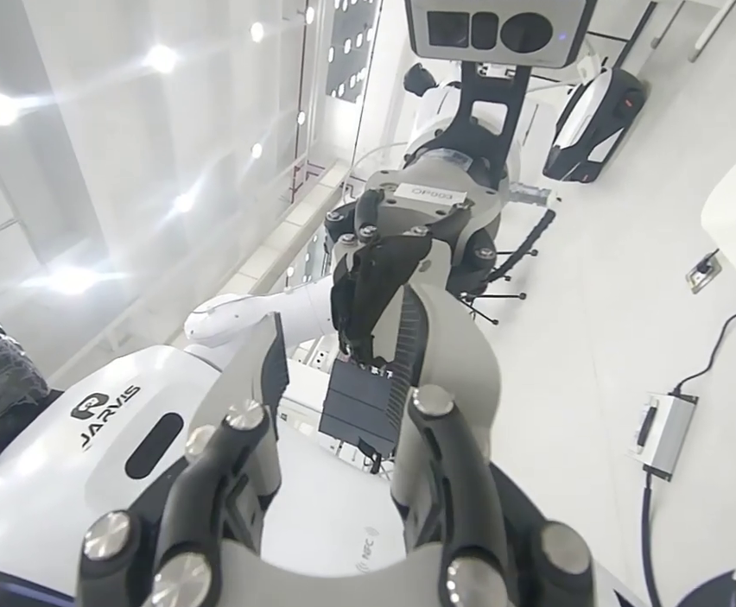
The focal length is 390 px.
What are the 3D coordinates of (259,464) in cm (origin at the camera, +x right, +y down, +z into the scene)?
(-2.4, 3.5, 8.1)

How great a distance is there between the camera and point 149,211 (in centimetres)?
496.8

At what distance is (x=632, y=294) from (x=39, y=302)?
547.5 centimetres

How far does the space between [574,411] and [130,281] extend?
535.5cm

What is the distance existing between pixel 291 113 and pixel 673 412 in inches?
281.81

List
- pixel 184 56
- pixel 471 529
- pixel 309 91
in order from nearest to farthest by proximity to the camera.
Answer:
pixel 471 529
pixel 184 56
pixel 309 91

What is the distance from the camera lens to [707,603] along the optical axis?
706 millimetres

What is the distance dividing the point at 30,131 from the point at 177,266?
235.9 cm

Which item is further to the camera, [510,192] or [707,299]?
[707,299]

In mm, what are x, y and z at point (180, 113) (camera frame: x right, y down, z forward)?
(-2500, -2499, 4916)

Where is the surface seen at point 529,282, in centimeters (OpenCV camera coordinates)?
(133.8, -16.6, 337.7)

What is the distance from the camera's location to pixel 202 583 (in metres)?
0.05

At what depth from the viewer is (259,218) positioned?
7.00 meters

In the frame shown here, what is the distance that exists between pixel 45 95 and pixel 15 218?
130.1 centimetres

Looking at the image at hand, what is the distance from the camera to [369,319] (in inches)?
5.94

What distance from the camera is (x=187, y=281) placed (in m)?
5.88

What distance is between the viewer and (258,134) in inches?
246.41

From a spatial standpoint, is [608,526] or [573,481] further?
[573,481]

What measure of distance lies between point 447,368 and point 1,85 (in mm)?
5173

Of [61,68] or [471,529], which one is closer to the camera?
[471,529]

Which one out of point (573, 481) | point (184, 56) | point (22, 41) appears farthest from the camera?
point (184, 56)

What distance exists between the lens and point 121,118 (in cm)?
426.3

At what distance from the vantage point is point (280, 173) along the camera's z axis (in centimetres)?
714.8
